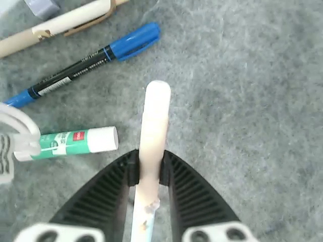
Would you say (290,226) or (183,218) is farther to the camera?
(290,226)

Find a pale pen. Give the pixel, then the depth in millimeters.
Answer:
(154, 121), 123 millimeters

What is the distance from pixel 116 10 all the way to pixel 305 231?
26.9cm

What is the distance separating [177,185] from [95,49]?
0.457 feet

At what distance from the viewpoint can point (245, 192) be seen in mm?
214

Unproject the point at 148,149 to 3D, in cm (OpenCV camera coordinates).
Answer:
(-1.0, 1.6, 12.7)

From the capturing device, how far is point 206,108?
201 mm

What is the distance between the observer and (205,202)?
0.095 meters

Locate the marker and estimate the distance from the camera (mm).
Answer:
[86,62], 185 mm

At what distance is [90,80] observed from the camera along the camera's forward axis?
0.638ft

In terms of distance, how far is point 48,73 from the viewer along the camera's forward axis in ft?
0.633

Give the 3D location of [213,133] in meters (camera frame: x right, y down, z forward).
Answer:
(0.042, 0.011, 0.204)

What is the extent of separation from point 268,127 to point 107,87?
0.147 m

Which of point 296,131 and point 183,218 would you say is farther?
point 296,131

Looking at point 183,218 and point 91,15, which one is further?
point 91,15

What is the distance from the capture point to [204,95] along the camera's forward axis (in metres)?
0.199

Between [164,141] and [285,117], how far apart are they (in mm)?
131

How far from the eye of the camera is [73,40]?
0.190m

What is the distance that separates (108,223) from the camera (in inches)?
3.31
